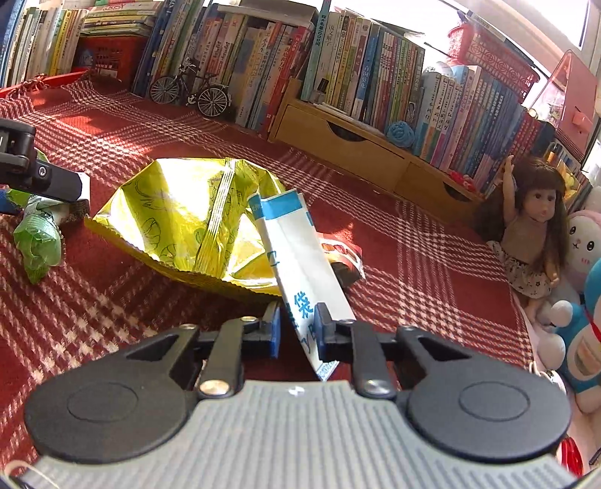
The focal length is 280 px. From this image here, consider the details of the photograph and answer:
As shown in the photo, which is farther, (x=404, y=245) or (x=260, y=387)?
(x=404, y=245)

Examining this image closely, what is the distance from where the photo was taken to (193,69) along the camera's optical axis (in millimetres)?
491

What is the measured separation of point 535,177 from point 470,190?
0.147 metres

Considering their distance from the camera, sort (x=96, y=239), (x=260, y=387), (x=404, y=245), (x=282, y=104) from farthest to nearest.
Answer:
(x=282, y=104)
(x=404, y=245)
(x=96, y=239)
(x=260, y=387)

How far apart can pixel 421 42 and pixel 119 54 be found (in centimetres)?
67.7

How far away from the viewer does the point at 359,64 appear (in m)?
0.469

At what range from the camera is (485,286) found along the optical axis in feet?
1.101

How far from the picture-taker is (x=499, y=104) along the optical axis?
40.5cm

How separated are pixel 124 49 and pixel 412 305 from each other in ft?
2.415

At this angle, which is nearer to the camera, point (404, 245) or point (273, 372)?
point (273, 372)

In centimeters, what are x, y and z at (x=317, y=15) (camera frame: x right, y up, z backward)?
(3.9, 45.2, -43.0)

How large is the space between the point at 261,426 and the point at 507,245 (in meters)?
0.533

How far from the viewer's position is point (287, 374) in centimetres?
15.3

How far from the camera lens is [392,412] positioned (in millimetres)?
49

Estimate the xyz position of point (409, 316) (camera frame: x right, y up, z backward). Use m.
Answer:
(0.102, -0.070, -0.235)

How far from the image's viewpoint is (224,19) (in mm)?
438

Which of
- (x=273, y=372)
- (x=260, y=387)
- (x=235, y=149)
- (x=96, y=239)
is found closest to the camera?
(x=260, y=387)

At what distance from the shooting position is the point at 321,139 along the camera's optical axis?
0.491 m

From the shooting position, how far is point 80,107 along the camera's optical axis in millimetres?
337

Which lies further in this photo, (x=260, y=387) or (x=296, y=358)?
(x=296, y=358)

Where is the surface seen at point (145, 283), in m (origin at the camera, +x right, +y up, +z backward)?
(-0.101, -0.029, -0.165)

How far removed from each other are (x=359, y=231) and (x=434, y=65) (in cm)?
39.0

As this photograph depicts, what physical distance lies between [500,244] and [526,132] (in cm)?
25.3
